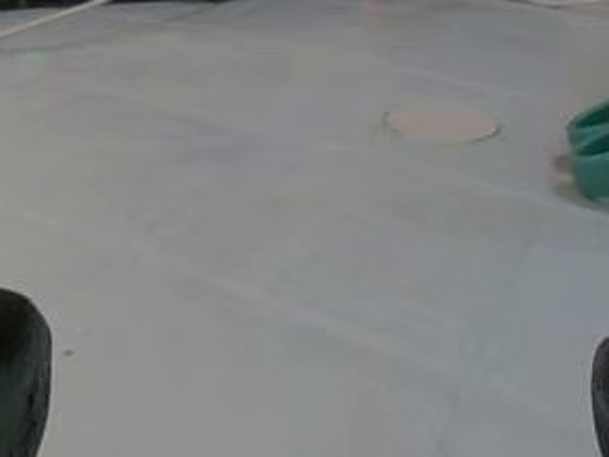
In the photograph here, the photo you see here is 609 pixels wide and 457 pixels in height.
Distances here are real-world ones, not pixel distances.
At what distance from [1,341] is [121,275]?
0.547 feet

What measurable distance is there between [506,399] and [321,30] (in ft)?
1.106

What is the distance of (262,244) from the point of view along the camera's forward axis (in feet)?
0.878

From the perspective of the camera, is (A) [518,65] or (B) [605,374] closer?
(B) [605,374]

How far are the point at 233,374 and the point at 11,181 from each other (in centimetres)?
14.4

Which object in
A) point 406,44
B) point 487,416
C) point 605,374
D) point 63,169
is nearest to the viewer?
point 605,374

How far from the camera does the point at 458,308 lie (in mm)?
239

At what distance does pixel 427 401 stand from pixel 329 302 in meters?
0.048

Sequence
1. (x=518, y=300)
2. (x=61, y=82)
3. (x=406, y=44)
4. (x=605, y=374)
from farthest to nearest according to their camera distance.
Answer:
(x=406, y=44) > (x=61, y=82) > (x=518, y=300) > (x=605, y=374)

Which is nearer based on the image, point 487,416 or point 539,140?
point 487,416

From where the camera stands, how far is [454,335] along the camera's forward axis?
22.8 centimetres

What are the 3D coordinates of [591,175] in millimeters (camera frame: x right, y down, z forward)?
(98, -18, 291)

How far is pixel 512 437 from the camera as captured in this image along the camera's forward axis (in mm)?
193

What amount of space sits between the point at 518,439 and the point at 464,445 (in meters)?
0.013

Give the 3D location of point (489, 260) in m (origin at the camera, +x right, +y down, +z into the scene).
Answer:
(0.058, 0.011, 0.263)

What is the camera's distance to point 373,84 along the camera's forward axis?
1.353 ft

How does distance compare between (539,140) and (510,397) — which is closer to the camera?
(510,397)

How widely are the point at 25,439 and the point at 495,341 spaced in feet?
0.517

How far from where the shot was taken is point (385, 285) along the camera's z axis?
24.9 cm

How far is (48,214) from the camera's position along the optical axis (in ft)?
0.928

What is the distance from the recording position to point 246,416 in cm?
19.5

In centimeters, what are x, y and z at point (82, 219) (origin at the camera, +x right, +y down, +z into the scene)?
(-7.6, -0.3, 28.0)

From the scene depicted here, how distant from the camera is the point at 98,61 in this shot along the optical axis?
0.437m
